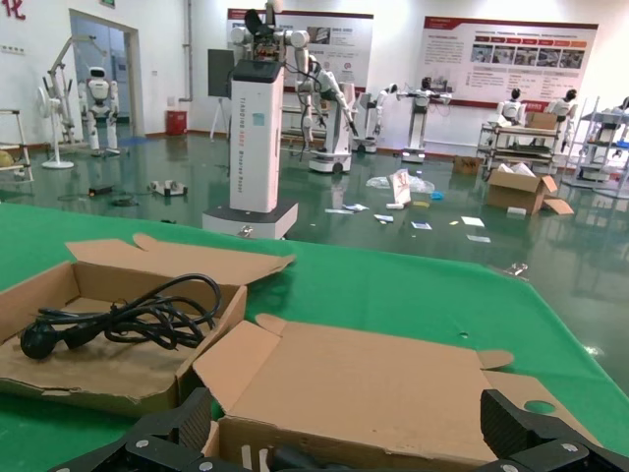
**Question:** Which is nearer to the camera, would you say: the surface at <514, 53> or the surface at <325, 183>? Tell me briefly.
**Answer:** The surface at <325, 183>.

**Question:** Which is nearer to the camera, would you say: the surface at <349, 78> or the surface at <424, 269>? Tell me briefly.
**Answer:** The surface at <424, 269>.

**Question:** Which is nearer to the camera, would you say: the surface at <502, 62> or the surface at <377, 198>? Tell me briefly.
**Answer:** The surface at <377, 198>.

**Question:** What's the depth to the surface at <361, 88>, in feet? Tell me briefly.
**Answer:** The depth is 22.5 feet.

